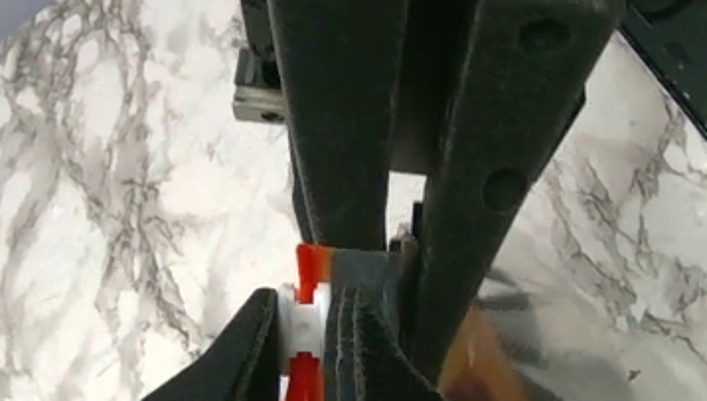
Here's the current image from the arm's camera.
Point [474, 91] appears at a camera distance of 14 cm.
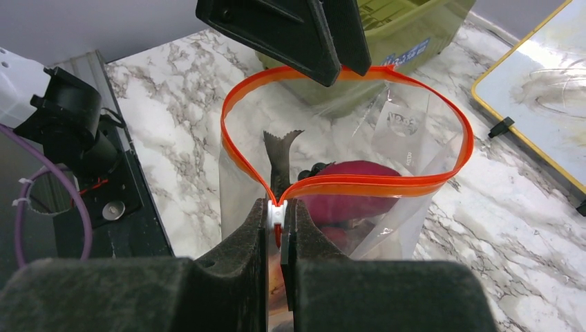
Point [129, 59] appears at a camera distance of 58 cm.
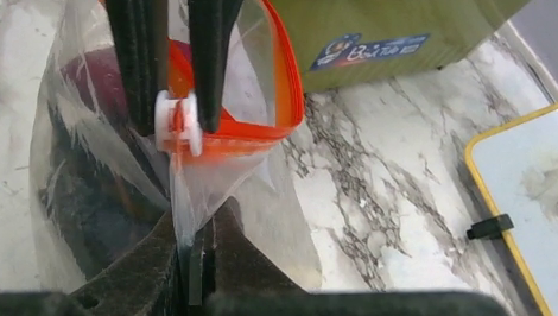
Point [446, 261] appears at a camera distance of 45 cm.
